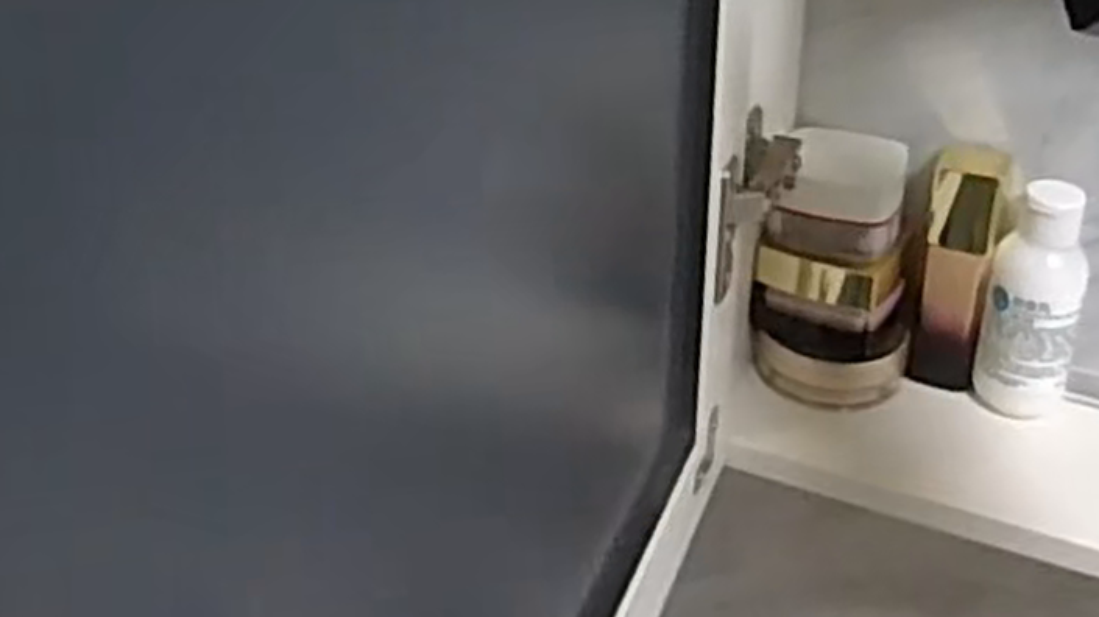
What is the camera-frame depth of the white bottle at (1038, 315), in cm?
57.0
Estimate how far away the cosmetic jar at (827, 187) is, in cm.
57.9
